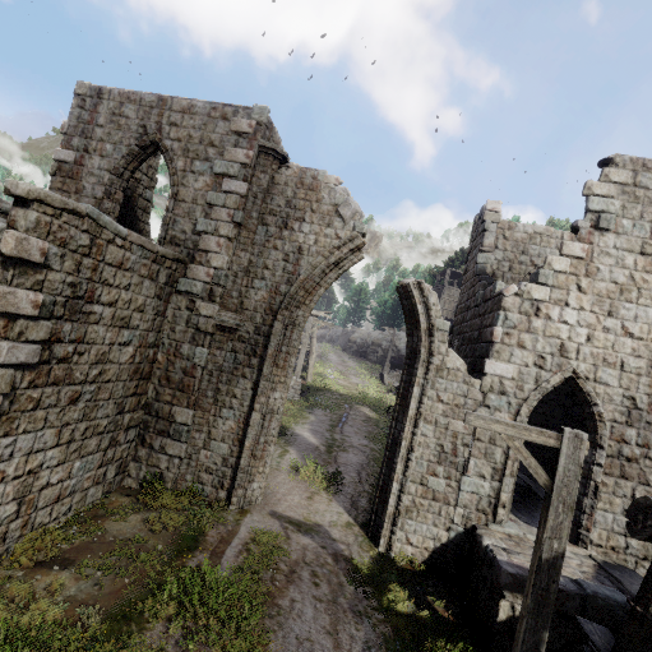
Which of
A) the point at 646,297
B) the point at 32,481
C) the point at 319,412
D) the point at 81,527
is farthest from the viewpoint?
the point at 319,412

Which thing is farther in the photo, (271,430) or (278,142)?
(278,142)

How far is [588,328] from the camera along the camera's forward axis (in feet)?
33.3

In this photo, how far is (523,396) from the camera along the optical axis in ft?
33.4

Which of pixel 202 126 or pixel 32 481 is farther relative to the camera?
pixel 202 126

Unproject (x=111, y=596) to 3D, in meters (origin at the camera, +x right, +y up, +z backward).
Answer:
(-3.74, -4.70, -7.08)

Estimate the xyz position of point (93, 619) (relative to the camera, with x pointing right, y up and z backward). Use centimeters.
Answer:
(-365, -460, -638)

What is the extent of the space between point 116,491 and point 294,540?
15.3 ft

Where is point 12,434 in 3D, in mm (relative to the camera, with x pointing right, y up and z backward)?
(-5354, -1843, -6871)

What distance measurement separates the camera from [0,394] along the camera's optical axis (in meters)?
6.41

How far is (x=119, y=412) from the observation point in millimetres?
9740

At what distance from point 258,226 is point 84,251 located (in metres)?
4.77

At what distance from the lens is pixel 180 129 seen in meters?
11.4

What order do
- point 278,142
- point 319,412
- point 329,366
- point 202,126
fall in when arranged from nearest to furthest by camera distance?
point 202,126, point 278,142, point 319,412, point 329,366

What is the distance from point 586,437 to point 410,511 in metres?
5.93

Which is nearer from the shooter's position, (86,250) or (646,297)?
(86,250)

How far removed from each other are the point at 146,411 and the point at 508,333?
31.5 ft

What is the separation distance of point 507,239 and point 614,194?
564 cm

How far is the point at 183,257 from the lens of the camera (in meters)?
11.0

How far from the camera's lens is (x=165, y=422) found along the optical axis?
1068 cm

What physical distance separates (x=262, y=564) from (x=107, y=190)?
10.4 metres

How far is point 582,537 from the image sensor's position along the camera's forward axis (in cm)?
979

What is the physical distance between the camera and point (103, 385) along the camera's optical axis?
8.96 metres
